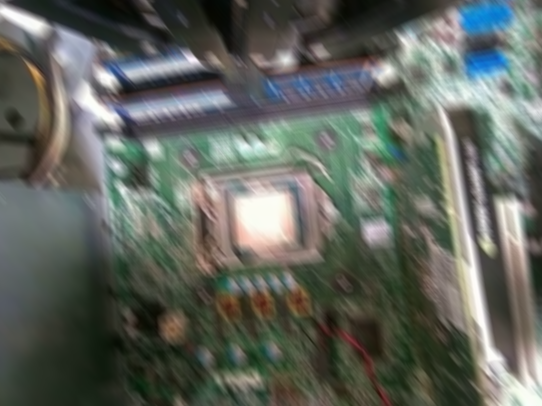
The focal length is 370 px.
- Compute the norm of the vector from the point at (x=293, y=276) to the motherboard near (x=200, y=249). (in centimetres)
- About 5.2 centimetres.
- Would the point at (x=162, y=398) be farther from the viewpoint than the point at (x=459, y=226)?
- Yes.
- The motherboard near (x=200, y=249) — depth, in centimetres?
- About 20.1 centimetres.
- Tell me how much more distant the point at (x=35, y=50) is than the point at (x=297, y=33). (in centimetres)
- About 11.3 centimetres.
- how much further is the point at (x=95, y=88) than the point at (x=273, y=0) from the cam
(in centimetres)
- About 11.5 centimetres.
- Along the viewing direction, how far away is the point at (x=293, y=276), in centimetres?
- About 19.5 centimetres.
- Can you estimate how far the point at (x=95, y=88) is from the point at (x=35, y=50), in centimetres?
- About 6.6 centimetres.
